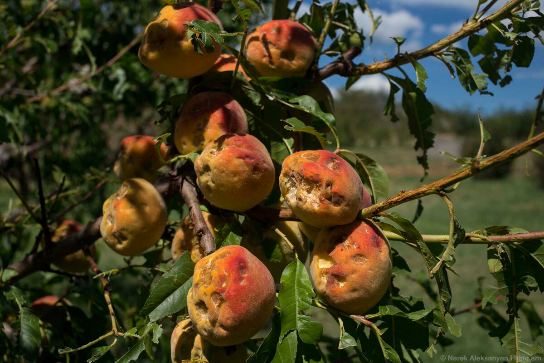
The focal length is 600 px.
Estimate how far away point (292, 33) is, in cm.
52.7
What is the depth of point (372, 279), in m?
0.425
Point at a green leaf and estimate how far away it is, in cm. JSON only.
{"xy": [418, 116], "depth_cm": 56.3}
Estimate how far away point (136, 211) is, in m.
0.478
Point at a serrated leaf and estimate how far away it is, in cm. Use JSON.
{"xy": [297, 303], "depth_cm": 42.0}
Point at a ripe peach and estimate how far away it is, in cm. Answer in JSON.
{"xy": [230, 296], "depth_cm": 40.3}
